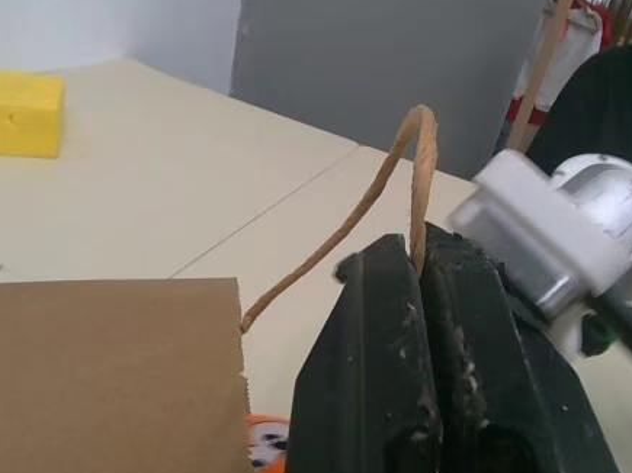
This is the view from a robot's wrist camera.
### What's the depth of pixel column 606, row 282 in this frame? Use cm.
Roughly 15.2 centimeters from the viewpoint.

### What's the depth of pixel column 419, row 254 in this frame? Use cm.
Roughly 8.2 centimeters from the viewpoint.

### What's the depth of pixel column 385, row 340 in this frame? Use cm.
Roughly 6.4 centimeters from the viewpoint.

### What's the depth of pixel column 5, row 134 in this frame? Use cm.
Roughly 50.5 centimeters from the viewpoint.

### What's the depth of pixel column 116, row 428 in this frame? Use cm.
Roughly 11.2 centimeters from the viewpoint.

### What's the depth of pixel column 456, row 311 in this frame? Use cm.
Roughly 6.7 centimeters from the viewpoint.

